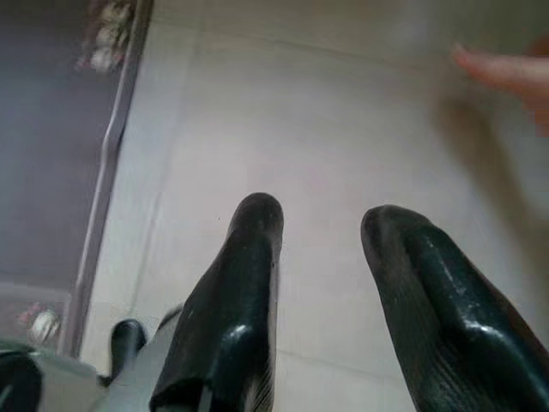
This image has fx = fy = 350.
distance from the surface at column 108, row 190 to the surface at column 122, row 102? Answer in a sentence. The actual distance between the surface at column 108, row 190 and the surface at column 122, row 102 is close to 7.1 in.
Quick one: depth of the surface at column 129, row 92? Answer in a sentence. The surface at column 129, row 92 sits 27.4 in from the camera.
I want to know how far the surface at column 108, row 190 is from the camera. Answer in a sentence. The surface at column 108, row 190 is at a depth of 26.7 in.
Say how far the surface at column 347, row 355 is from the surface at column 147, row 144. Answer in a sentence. The segment joining the surface at column 347, row 355 and the surface at column 147, row 144 has a length of 21.7 in.
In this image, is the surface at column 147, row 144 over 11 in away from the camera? Yes.
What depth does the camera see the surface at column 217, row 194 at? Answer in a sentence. From the viewpoint of this photo, the surface at column 217, row 194 is 26.3 in away.
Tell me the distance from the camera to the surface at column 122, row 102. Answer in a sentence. The range from the camera to the surface at column 122, row 102 is 27.3 in.
